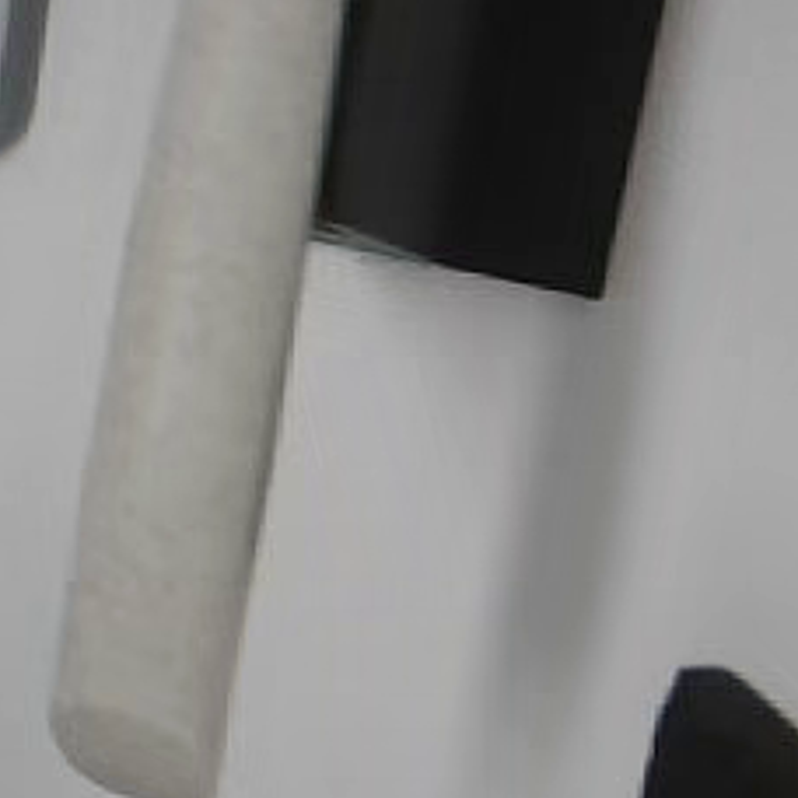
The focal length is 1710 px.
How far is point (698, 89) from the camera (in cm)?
31.1
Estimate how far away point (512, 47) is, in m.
0.311
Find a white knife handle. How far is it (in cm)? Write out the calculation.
Position in the image: (222, 211)
Endpoints: (135, 224), (304, 253)
Apparent size = √((304 - 135)² + (253 - 224)²) = 171 px
Real size ≈ 1.9 cm
Depth = focal length × real size / apparent size = 1710 × 1.9 / 171 = 19.0 cm
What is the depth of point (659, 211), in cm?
31.4
